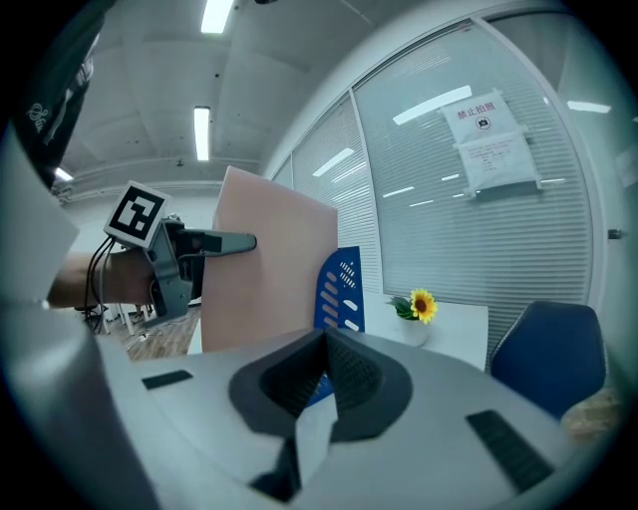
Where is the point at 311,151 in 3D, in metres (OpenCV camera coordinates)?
(-0.135, -1.071, 1.389)

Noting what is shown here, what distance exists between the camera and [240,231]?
20.2 cm

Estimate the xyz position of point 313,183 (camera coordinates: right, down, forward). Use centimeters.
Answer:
(-10.8, -70.1, 140.7)

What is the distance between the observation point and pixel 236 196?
0.652ft

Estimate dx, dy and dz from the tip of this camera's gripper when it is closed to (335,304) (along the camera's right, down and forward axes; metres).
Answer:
(0.028, 0.041, 0.167)

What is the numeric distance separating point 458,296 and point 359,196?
2.717 ft

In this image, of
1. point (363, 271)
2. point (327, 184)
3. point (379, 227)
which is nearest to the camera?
point (379, 227)

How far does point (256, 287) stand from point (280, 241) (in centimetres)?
7.9

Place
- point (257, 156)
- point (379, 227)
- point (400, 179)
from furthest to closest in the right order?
point (257, 156)
point (379, 227)
point (400, 179)

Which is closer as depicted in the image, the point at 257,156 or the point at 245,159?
the point at 245,159

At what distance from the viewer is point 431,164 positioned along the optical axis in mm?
593

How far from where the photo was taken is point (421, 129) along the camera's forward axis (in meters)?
0.582

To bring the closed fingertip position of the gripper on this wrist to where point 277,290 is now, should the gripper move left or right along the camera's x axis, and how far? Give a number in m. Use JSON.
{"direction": "left", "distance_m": 0.065}

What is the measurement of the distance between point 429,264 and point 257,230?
0.786 m

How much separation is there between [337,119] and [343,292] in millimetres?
1468

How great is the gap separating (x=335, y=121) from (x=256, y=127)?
2356 millimetres

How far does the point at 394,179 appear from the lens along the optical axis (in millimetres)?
769

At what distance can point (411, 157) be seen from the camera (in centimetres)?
66.6

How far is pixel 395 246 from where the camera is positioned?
816 mm

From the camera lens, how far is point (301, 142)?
1.540 metres

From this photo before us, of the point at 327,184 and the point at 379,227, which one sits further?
the point at 327,184

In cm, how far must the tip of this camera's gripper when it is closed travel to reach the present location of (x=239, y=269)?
14.8

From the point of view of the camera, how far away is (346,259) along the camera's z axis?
29.0 centimetres

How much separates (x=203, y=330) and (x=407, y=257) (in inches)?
34.29

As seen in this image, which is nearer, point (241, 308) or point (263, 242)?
point (241, 308)

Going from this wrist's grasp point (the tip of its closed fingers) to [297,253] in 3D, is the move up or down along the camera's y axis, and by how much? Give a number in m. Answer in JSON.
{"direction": "up", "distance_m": 0.054}

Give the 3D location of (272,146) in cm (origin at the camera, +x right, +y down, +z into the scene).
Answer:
(-93.7, -194.6, 230.1)
